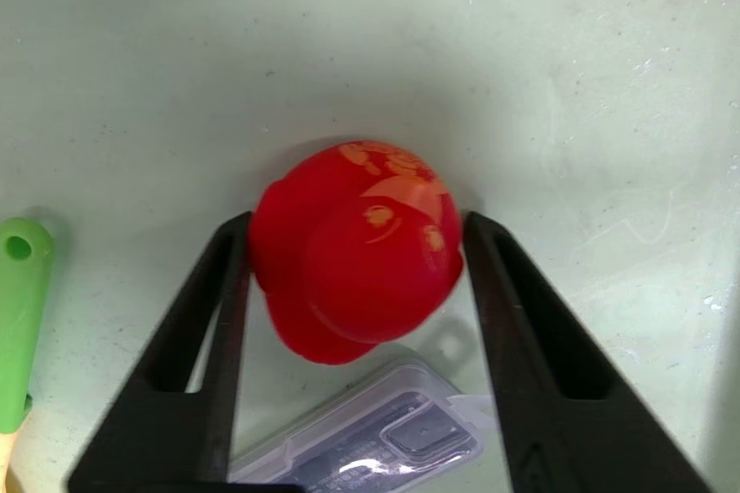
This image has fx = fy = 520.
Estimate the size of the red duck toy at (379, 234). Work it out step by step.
True size ≈ 4.7 cm
Endpoints: (264, 292), (451, 198)
Size in pixels = √((451 − 264)² + (292 − 198)²) = 209 px
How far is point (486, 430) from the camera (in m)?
0.157
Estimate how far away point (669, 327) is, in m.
0.131
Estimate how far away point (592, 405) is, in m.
0.079
